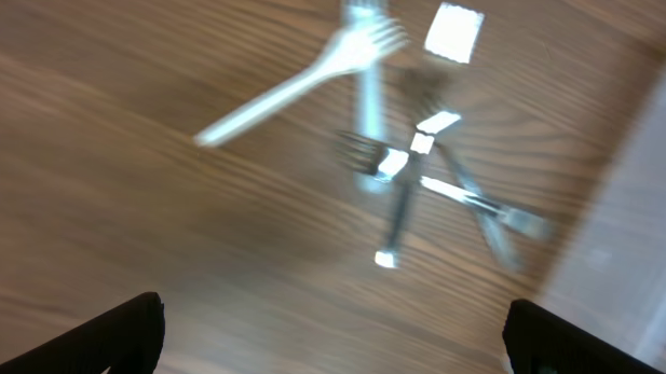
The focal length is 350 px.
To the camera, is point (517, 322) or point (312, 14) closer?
point (517, 322)

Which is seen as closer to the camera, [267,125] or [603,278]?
[267,125]

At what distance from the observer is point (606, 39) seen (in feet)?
0.888

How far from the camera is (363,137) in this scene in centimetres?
26.6

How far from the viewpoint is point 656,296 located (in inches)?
11.62

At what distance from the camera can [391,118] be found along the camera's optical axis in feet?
0.876

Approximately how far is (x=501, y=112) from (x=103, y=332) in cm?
28.3

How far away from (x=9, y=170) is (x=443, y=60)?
0.330 m

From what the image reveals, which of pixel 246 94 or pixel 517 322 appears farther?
pixel 246 94

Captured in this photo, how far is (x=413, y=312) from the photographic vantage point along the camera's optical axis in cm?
28.4

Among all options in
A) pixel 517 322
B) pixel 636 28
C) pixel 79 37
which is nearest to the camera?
pixel 517 322

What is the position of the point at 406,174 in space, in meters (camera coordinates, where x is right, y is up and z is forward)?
(0.057, 0.010, 0.272)

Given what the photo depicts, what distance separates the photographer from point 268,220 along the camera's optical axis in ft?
0.884

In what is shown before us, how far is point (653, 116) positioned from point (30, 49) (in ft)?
1.565

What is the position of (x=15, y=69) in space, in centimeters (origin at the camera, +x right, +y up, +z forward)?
(-22.5, 8.4, 24.9)

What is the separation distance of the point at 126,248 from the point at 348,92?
20.5 centimetres

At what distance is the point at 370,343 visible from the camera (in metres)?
0.284

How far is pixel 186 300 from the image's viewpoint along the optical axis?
0.272 metres

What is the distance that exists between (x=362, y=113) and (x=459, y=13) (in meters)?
0.106

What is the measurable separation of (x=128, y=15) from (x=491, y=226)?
316 millimetres

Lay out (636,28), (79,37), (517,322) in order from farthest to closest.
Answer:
(636,28) → (79,37) → (517,322)

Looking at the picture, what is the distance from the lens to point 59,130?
0.254m

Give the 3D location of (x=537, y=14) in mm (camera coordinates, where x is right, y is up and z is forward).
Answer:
(158, 133, 266)
